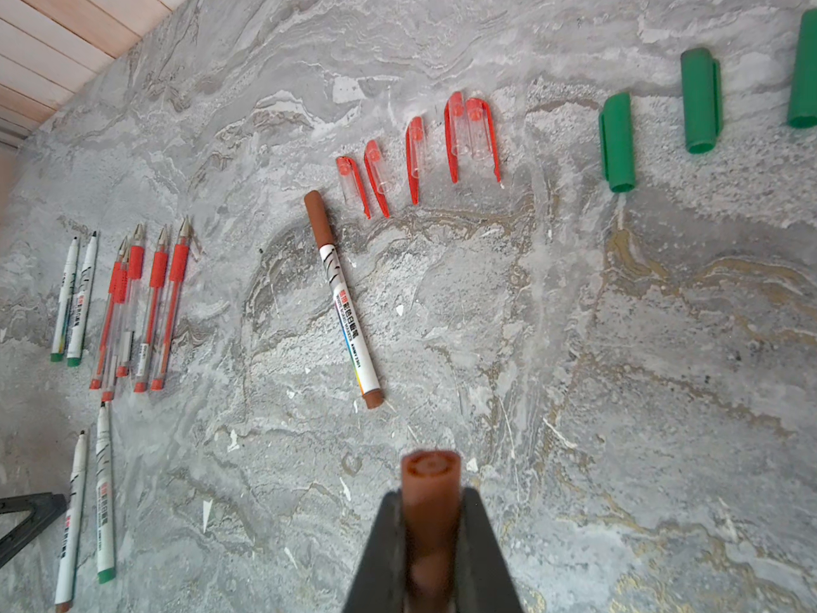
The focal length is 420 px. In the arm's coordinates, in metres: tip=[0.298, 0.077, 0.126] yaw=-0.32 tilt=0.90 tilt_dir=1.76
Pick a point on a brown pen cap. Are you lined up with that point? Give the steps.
Brown pen cap: pixel (431, 529)
Where the gripper would land if lowered straight down: (422, 513)
Error right in the image: about 0.010 m
Error up in the image: about 0.001 m
Image right, in the arm's axes = (cos(yaw), sin(yaw)) = (cos(-0.32), sin(-0.32)) = (0.949, -0.315)
Image up, in the arm's axes = (-sin(yaw), cos(yaw)) = (0.315, 0.949)
Move = error right * image right + error up * image up = 0.010 * (0.949, -0.315) + 0.001 * (0.315, 0.949) = (0.010, -0.002) m
Target = tip + move = (0.298, 0.077) + (0.010, -0.002) = (0.308, 0.075) m
Length of the move = sqrt(0.010^2 + (-0.002)^2) = 0.010 m
Lined up (within 0.02 m)? 0.010 < 0.02, so yes
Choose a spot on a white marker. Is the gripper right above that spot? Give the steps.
White marker: pixel (341, 292)
Where the gripper would land if lowered straight down: (422, 513)
Error right in the image: about -0.117 m
Error up in the image: about 0.083 m
Image right, in the arm's axes = (cos(yaw), sin(yaw)) = (cos(-0.32), sin(-0.32)) = (0.949, -0.315)
Image up, in the arm's axes = (-sin(yaw), cos(yaw)) = (0.315, 0.949)
Move = error right * image right + error up * image up = -0.117 * (0.949, -0.315) + 0.083 * (0.315, 0.949) = (-0.085, 0.116) m
Target = tip + move = (0.298, 0.077) + (-0.085, 0.116) = (0.213, 0.193) m
Length of the move = sqrt((-0.085)^2 + 0.116^2) = 0.144 m
Lined up (within 0.02 m)? 0.144 >= 0.02, so no
